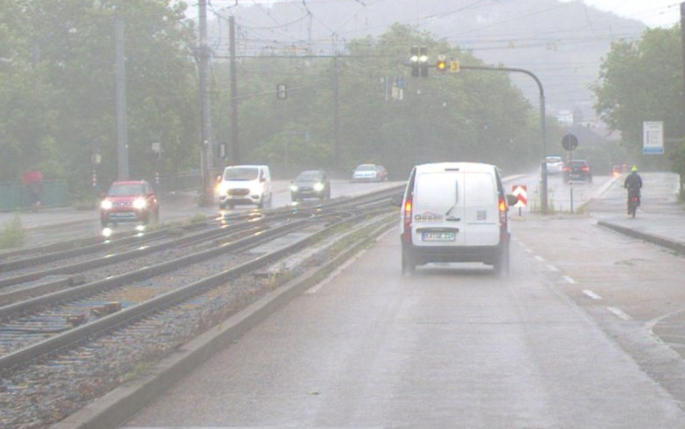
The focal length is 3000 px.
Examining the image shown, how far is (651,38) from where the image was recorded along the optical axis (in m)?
27.7

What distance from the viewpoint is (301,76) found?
103 feet

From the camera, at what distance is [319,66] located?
103 feet

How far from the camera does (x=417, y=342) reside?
26.4 m

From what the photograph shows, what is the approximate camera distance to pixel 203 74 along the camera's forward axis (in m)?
31.4

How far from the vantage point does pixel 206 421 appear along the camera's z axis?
18209mm

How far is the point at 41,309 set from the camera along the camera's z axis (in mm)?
33822
